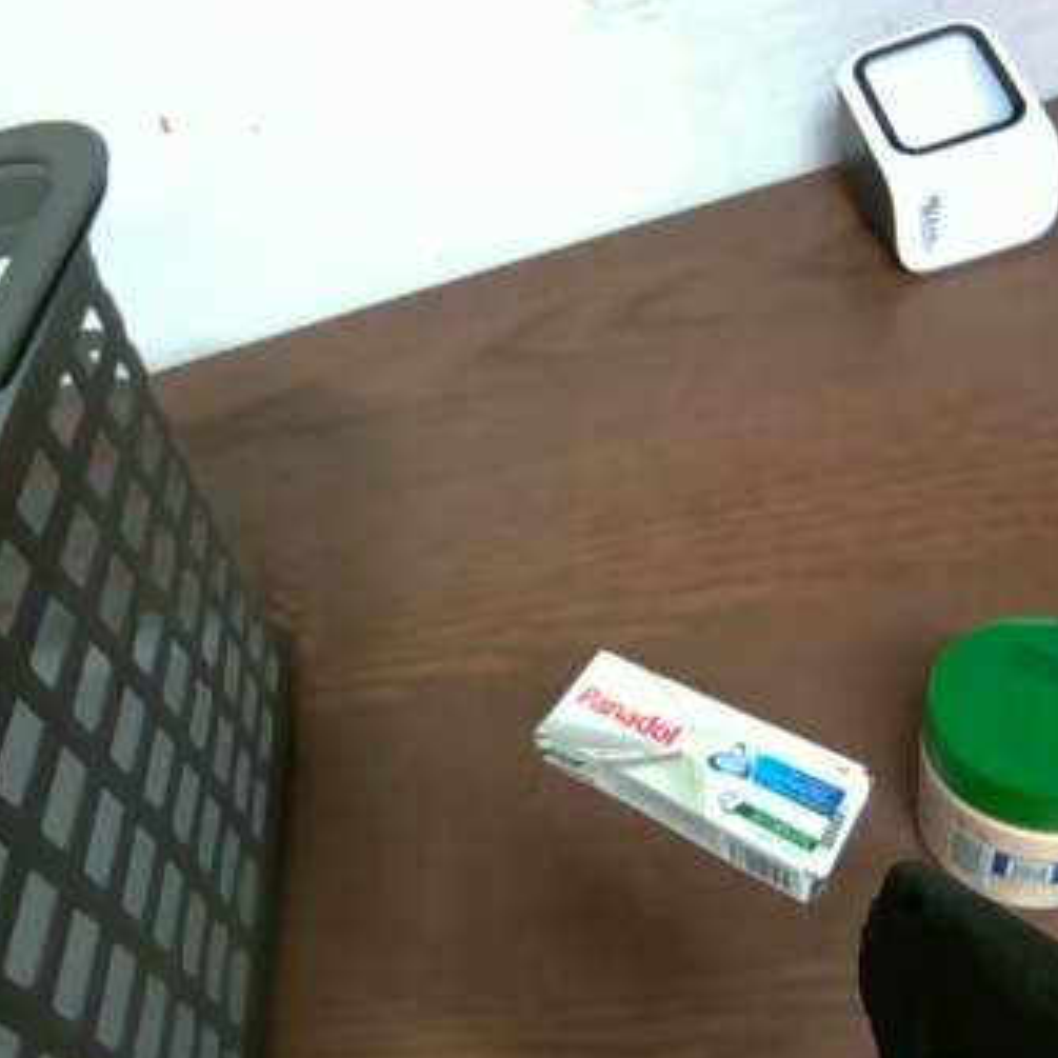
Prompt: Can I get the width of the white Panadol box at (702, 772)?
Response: 5.4 centimeters

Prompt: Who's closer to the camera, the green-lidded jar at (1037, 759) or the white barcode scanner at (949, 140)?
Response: The green-lidded jar

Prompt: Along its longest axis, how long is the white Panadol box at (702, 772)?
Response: 12.3 centimeters

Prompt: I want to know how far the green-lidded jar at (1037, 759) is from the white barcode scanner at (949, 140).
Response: 38.9 centimeters

